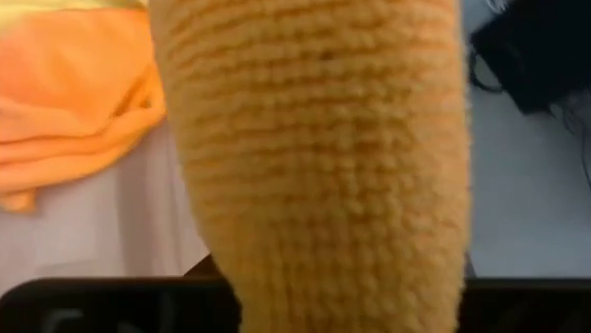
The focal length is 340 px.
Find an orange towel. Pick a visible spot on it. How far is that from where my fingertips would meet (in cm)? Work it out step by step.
Where the fingertips would meet: pixel (298, 206), depth ~ 10.9 cm
Orange towel: pixel (50, 99), depth ~ 29.7 cm
Ahead = object depth - fingertip depth = 29.7 - 10.9 = 18.8 cm
Right of the fingertips ~ -20.3 cm
Down from the fingertips ~ -6.2 cm
Straight-line distance = sqrt(ahead**2 + right**2 + down**2) = sqrt(18.8**2 + (-20.3)**2 + (-6.2)**2) = 28.4 cm
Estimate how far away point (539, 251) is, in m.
1.652
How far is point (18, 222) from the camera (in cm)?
28.5
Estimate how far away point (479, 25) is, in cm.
197.1
